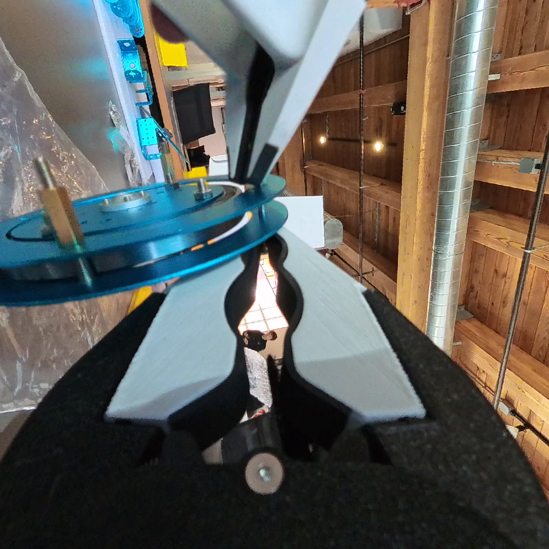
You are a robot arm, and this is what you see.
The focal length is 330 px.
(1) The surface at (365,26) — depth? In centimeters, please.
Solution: The distance between the lens and the surface at (365,26) is 384.5 centimeters.
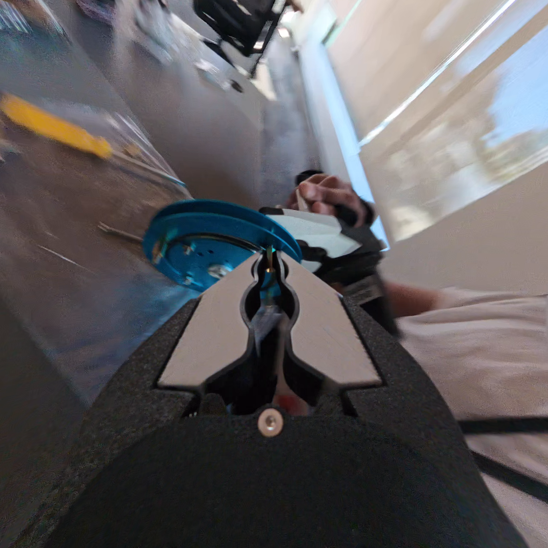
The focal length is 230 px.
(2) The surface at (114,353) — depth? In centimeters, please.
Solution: The distance between the lens and the surface at (114,353) is 16.5 centimeters.
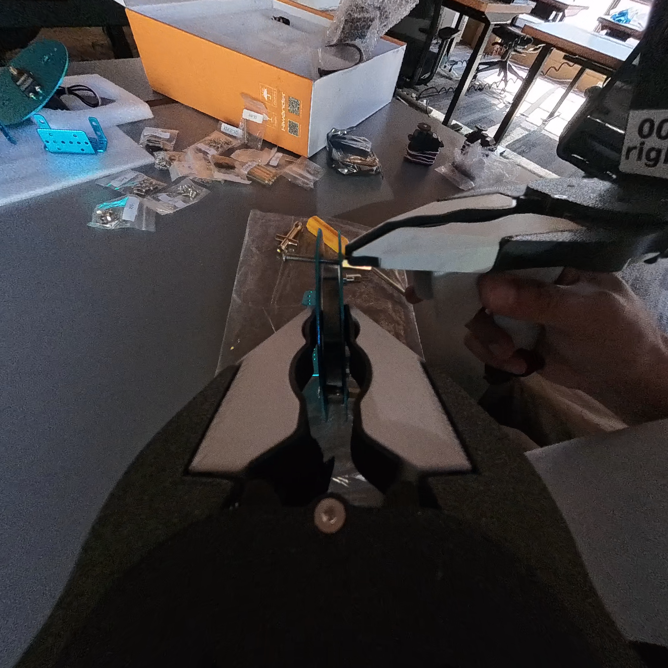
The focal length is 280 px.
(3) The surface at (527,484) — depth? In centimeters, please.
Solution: The distance between the lens and the surface at (527,484) is 6.0 centimeters.
